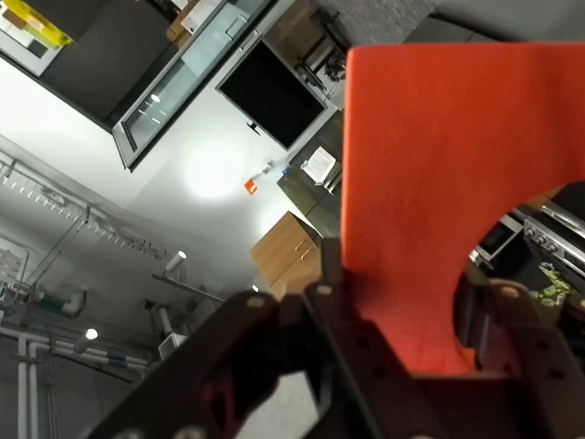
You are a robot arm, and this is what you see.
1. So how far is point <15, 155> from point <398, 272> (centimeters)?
It comes to 467.2 cm.
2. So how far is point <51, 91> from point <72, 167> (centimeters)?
It comes to 72.1 cm.
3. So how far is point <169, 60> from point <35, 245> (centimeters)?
It comes to 218.1 cm.
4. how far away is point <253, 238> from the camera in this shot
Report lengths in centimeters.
I'd estimate 549.8 cm.
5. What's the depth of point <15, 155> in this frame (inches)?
I'd estimate 159.6 in.
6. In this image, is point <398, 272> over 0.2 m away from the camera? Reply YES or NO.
NO
